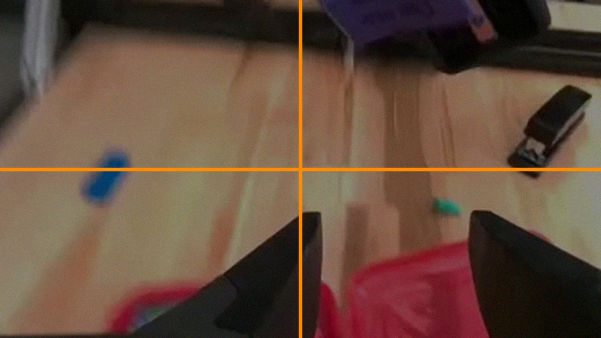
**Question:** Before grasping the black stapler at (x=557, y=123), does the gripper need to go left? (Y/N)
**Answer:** N

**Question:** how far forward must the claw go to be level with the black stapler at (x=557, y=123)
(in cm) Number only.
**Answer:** 32.2

